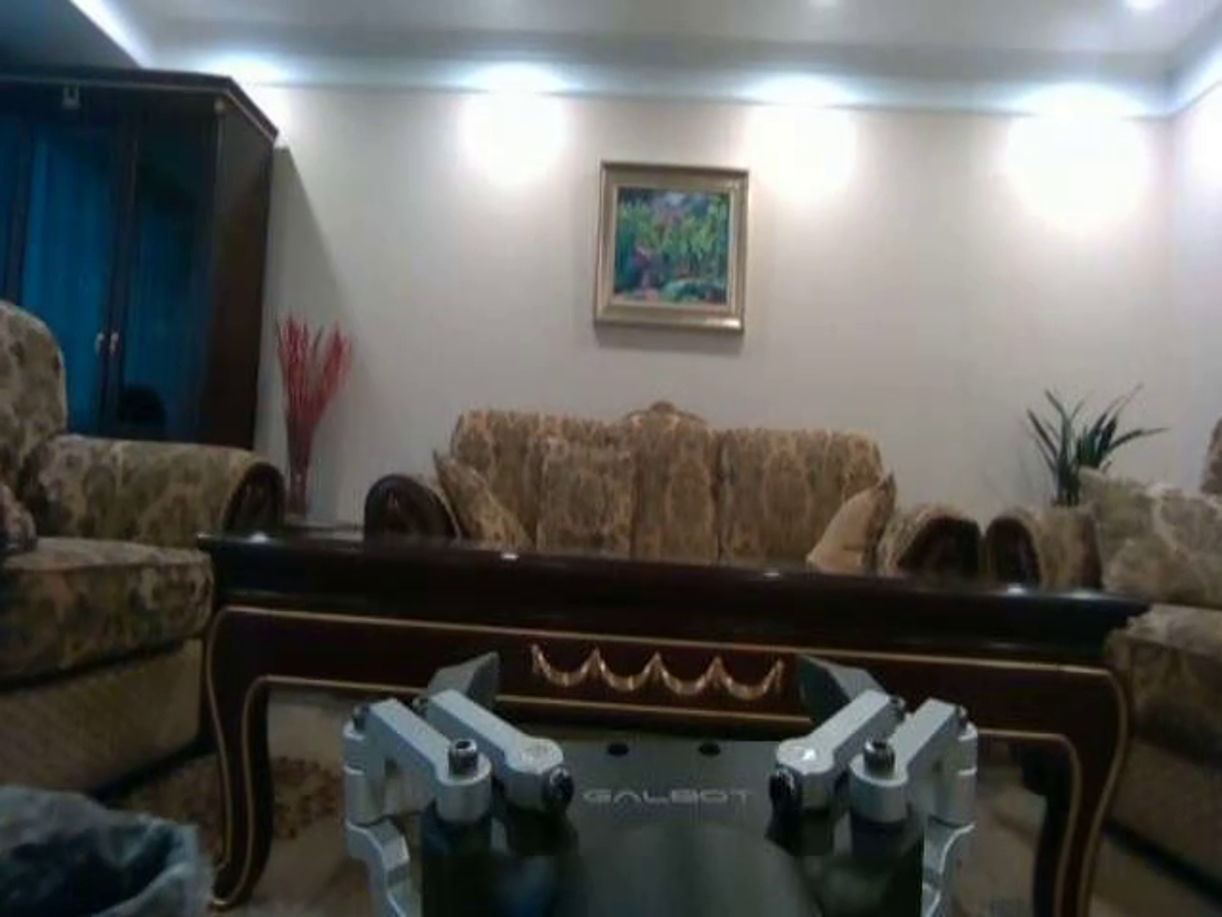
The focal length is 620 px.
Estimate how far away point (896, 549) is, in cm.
223.4
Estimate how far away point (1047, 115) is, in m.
3.27
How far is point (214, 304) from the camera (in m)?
2.96
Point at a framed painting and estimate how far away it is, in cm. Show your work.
Location: (671, 247)
Opposite edges: (596, 243), (744, 251)
Size in pixels = √((744 - 596)² + (251 - 243)²) = 148 px
Actual size ≈ 78.4 cm
Depth = focal length · actual size / size in pixels = 620 · 78.4 / 148 = 328.4 cm
